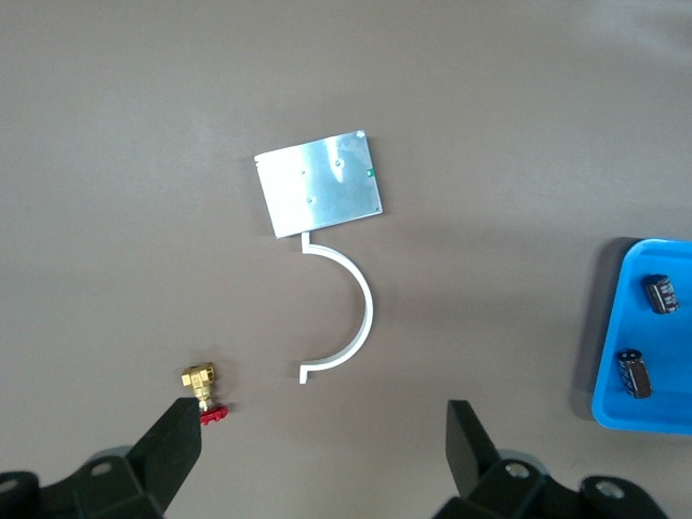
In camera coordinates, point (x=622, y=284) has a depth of 21.0 inches.
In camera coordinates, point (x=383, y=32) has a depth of 19.7 inches.
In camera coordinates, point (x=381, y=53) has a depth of 19.8 inches.
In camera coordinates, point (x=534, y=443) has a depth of 23.7 inches.
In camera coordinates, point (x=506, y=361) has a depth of 22.8 inches.
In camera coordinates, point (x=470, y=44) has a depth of 19.9 inches.
